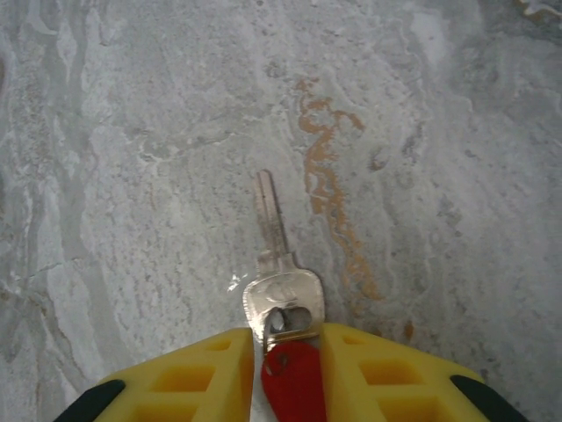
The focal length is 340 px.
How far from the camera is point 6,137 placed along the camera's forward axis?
171mm

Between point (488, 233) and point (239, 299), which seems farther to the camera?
point (239, 299)

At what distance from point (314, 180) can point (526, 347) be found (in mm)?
68

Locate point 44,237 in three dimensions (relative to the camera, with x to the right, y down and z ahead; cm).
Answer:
(-10.6, 1.2, 15.1)

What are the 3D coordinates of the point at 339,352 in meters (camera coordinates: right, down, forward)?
(0.012, 0.031, 0.074)

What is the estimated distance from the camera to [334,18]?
0.109 meters

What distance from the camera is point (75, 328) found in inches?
5.38

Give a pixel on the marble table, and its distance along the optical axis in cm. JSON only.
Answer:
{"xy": [124, 132], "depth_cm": 14.0}

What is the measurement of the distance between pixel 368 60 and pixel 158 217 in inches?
3.53

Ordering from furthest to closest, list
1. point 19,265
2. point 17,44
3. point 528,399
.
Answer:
point 17,44, point 19,265, point 528,399

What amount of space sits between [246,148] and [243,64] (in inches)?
1.21

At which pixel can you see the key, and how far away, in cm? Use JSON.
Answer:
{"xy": [279, 285], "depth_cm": 10.5}

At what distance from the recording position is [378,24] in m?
0.103

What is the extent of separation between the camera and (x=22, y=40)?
17.6cm

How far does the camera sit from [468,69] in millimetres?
92

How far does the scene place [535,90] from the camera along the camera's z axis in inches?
3.36

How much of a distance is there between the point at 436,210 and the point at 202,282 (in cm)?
7.7

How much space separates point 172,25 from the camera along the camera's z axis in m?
0.136

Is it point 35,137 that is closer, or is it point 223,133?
point 223,133
